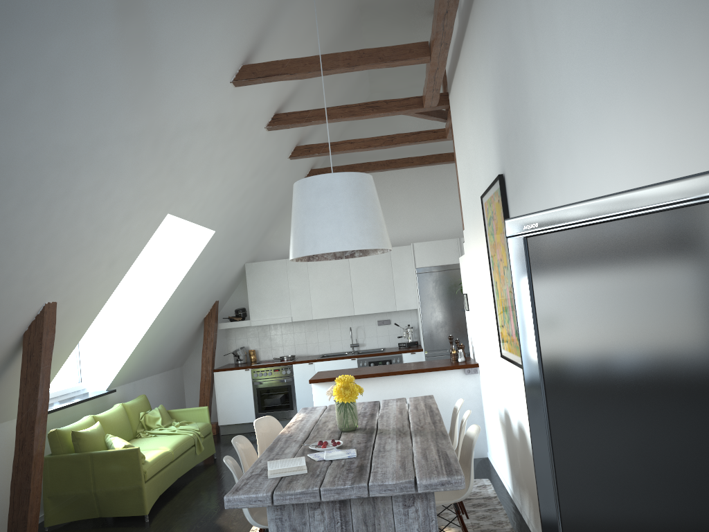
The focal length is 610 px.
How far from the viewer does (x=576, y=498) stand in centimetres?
87

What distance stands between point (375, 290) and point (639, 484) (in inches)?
312

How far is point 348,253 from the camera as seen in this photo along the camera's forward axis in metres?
4.46

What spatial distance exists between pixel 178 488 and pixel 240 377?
253 cm

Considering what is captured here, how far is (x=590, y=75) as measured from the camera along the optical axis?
6.80 ft

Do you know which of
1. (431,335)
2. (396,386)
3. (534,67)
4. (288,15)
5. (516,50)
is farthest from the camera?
(431,335)

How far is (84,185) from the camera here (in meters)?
4.00

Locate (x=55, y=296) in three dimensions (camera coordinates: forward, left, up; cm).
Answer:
(455, 222, -23)

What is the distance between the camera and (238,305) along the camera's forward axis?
366 inches

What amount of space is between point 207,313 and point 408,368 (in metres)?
3.63

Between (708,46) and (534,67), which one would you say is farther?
(534,67)

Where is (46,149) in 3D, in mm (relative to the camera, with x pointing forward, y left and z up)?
(3441, 1729, 654)

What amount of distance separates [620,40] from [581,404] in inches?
53.2

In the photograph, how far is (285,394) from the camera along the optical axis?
8438mm

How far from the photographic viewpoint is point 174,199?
5.37 metres

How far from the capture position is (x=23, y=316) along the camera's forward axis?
4326mm

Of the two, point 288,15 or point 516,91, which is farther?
point 288,15

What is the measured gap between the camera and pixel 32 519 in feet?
14.6

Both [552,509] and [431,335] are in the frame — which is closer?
[552,509]

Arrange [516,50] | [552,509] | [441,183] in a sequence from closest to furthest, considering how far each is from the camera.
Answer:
[552,509], [516,50], [441,183]

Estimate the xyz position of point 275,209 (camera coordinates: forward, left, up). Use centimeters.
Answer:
(853, 110, 78)

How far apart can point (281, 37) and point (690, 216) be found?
16.6 feet

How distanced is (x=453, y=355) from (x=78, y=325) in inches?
139
